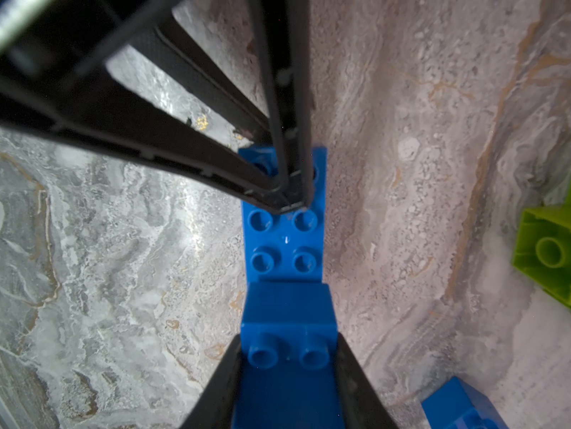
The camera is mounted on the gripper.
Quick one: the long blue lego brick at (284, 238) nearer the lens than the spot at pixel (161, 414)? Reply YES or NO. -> YES
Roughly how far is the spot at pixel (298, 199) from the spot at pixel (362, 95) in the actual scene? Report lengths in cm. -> Approximately 6.4 cm
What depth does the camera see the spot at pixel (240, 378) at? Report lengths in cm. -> Approximately 7.4 cm
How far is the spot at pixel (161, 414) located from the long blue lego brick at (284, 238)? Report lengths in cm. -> Approximately 19.5 cm
